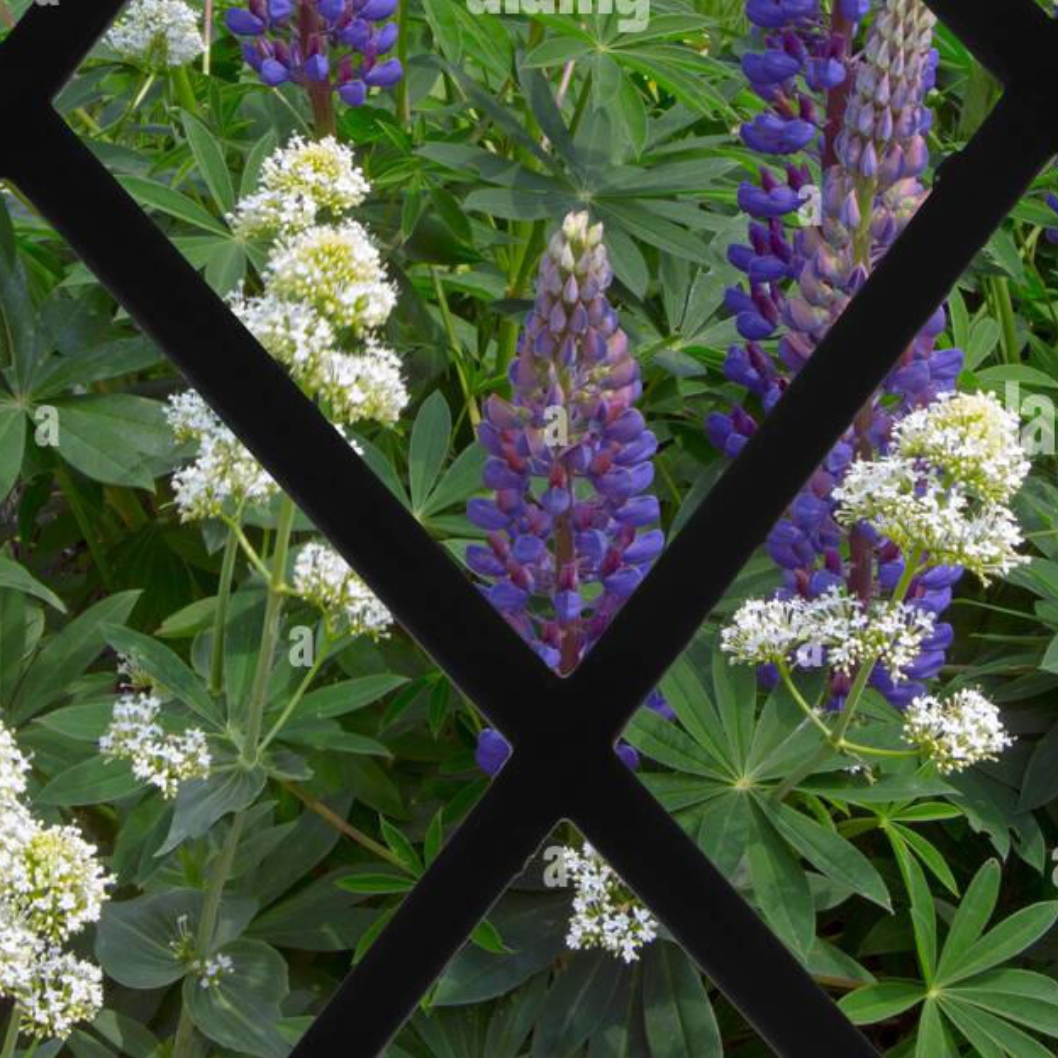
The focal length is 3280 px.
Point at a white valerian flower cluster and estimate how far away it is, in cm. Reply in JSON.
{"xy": [300, 317], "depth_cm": 139.6}
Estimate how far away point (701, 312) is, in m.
1.663
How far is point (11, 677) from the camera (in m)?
1.529
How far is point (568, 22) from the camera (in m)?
1.713
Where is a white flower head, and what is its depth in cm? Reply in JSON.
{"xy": [829, 633], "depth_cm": 143.2}
